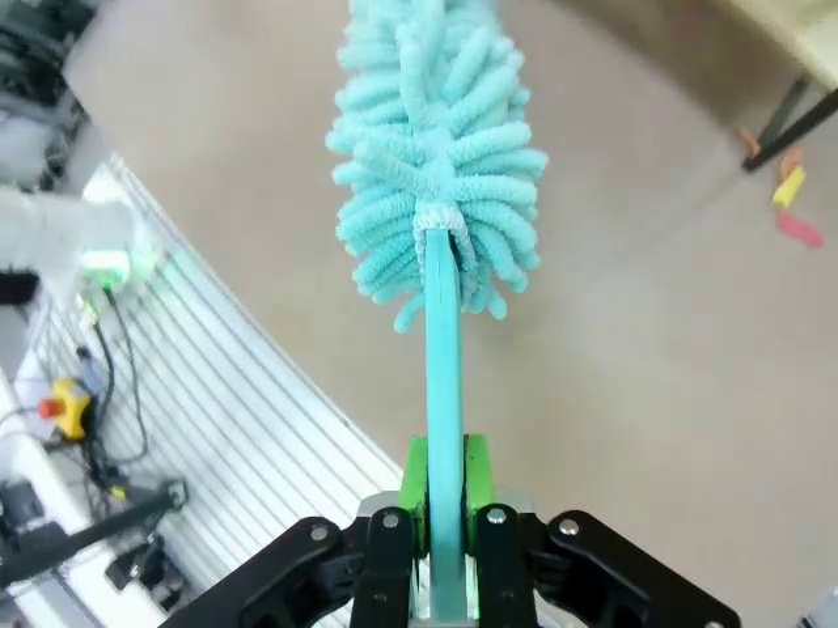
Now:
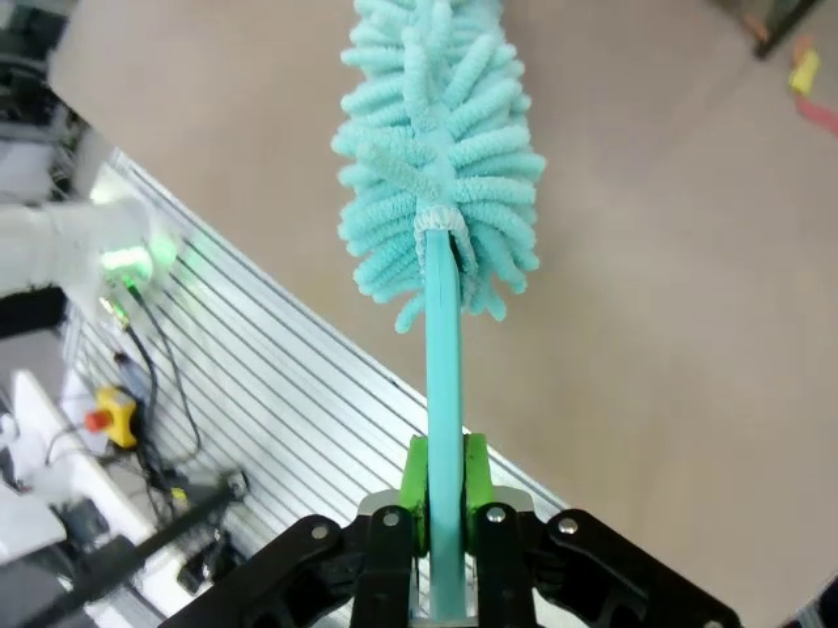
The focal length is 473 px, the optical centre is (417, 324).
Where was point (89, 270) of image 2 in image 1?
[69, 264]
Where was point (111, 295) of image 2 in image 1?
[85, 290]
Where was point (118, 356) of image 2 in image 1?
[81, 350]
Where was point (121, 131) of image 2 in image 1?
[126, 136]
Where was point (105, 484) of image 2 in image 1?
[48, 470]
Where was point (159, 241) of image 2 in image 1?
[140, 249]
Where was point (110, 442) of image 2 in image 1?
[57, 431]
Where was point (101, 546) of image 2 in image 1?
[34, 529]
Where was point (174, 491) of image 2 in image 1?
[115, 489]
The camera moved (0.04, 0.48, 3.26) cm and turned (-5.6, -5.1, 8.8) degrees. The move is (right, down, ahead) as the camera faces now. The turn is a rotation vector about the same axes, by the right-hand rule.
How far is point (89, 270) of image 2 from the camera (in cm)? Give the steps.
Same point in image 1: (69, 264)
Lens distortion: too large to triangulate
Depth ≈ 54.5 cm
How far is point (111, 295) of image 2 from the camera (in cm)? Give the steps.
Same point in image 1: (85, 290)
Lens distortion: too large to triangulate
Depth ≈ 59.5 cm
